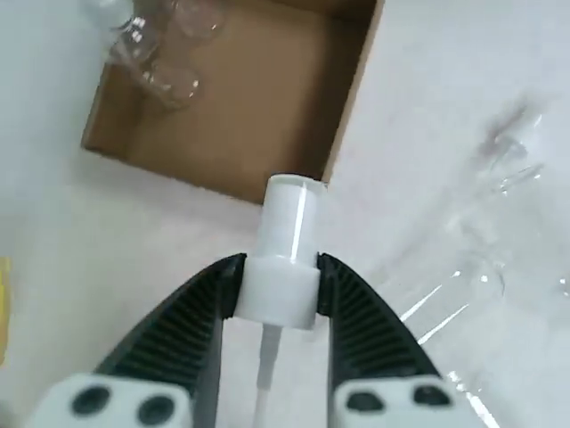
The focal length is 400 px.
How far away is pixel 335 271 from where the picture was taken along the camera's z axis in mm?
125

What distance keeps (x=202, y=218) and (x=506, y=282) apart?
22.1 cm

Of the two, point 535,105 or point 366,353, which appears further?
point 535,105

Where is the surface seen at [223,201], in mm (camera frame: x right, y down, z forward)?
(-50, -10, 294)

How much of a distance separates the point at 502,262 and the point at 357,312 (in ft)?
0.72

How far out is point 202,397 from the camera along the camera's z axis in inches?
3.25

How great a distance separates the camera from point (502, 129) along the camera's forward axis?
0.28m

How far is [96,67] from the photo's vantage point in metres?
0.31

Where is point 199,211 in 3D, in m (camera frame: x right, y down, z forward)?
(-0.068, -0.002, 0.295)

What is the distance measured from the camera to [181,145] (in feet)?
0.97

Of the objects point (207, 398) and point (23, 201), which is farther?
point (23, 201)

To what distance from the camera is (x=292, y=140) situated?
0.956 ft

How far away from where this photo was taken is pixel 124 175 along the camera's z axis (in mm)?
303

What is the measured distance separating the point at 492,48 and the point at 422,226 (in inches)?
5.34

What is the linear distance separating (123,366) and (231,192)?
0.704ft

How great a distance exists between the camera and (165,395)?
2.87 inches
